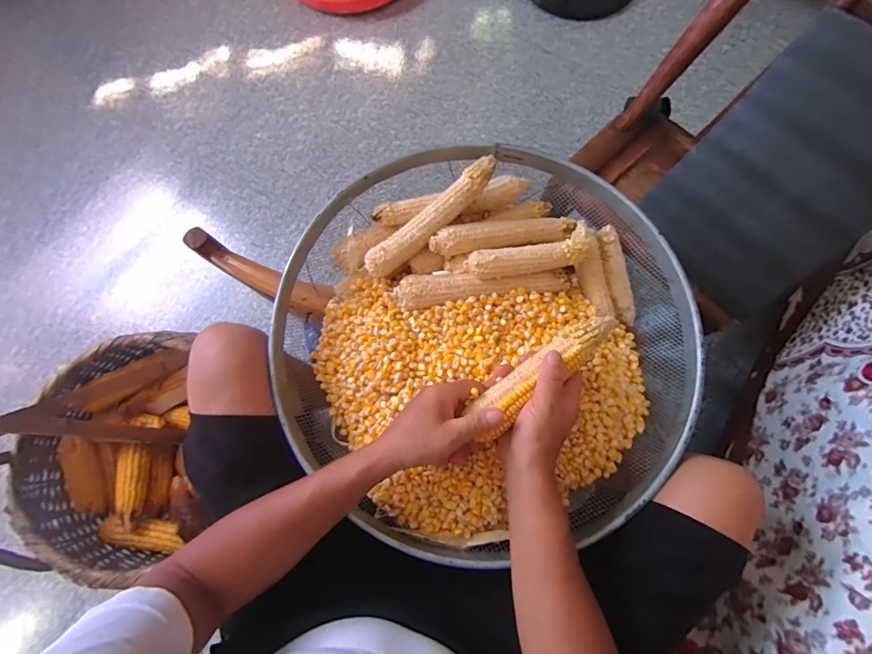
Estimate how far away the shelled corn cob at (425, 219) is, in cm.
52.1
